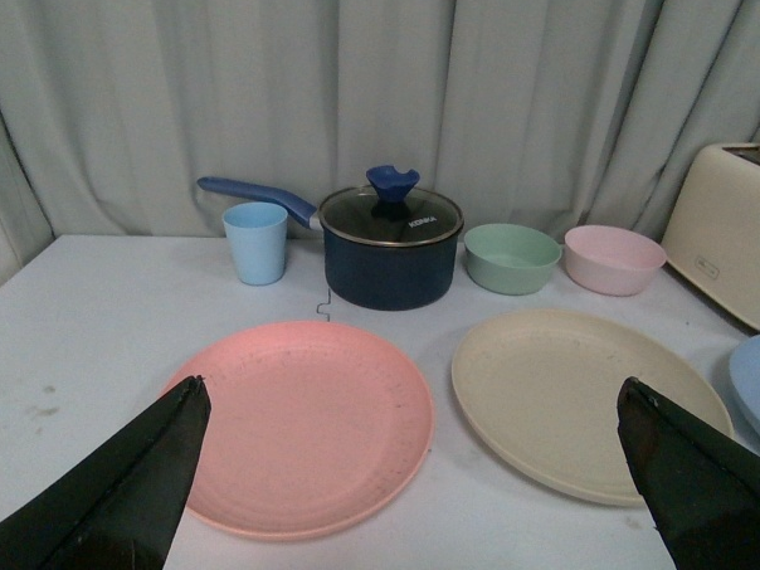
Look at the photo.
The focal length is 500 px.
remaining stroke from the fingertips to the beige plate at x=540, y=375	29 centimetres.
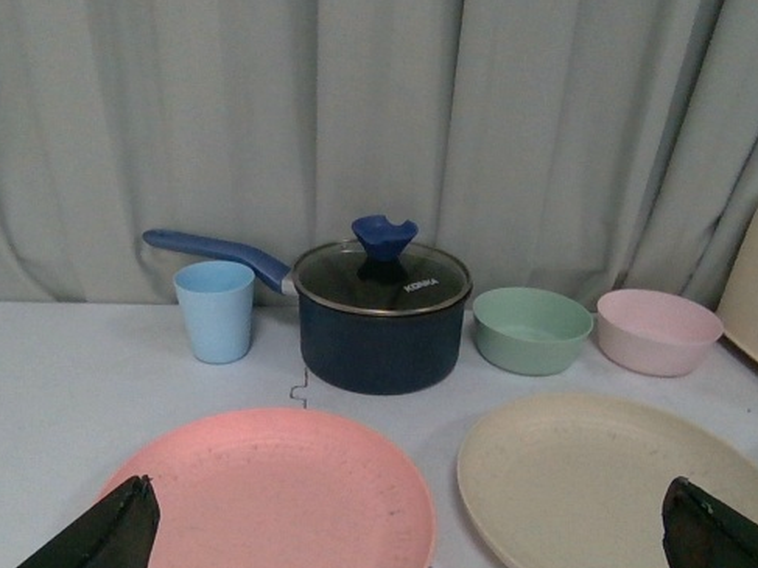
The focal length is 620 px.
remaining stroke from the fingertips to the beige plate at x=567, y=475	29 centimetres.
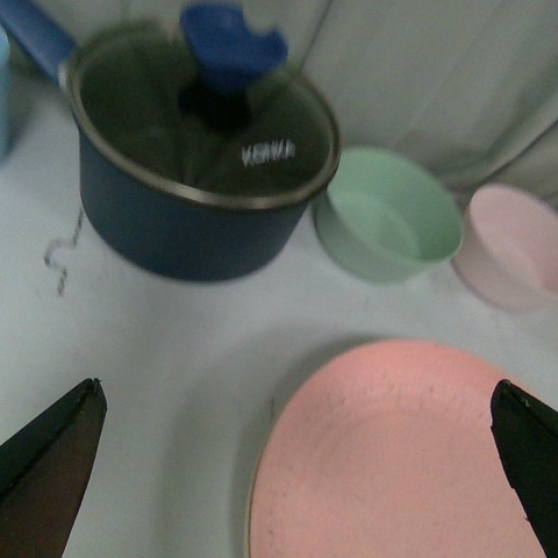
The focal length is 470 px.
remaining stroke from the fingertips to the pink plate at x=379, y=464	11 centimetres.
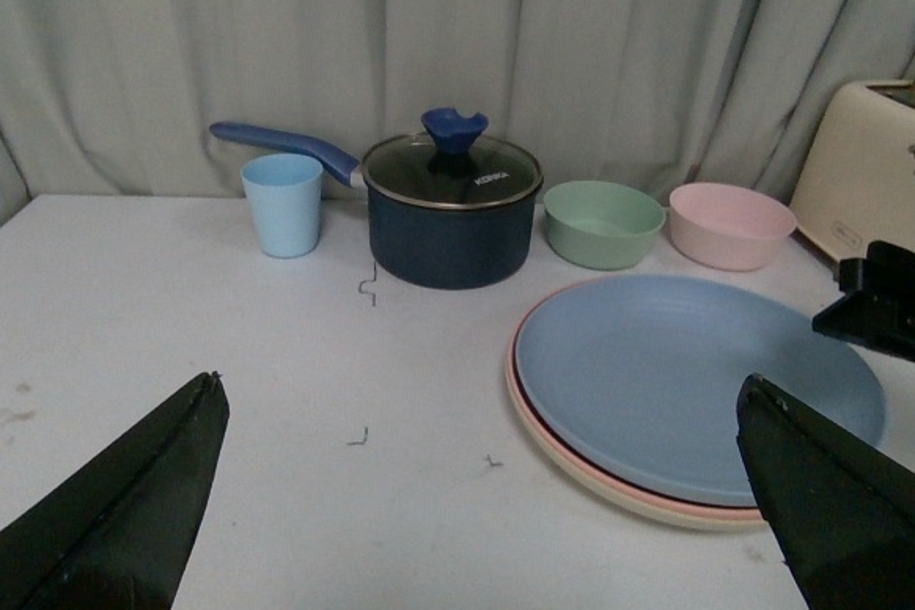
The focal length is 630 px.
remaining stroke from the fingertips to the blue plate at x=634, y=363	29 centimetres.
